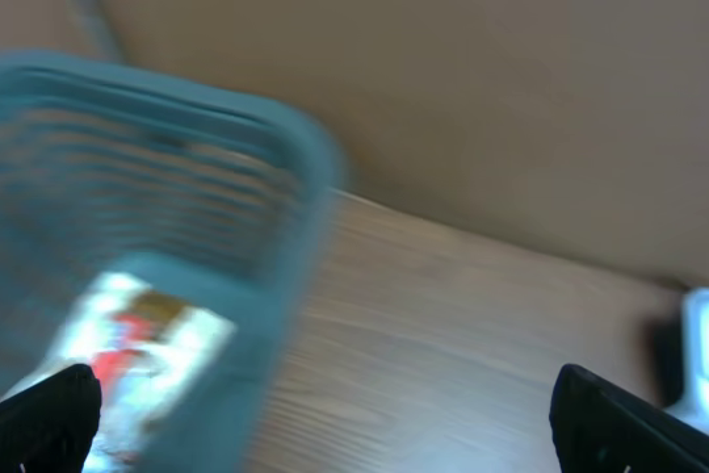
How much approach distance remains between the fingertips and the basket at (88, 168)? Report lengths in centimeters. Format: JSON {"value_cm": 31}
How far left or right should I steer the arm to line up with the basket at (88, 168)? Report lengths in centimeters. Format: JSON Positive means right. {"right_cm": -21}
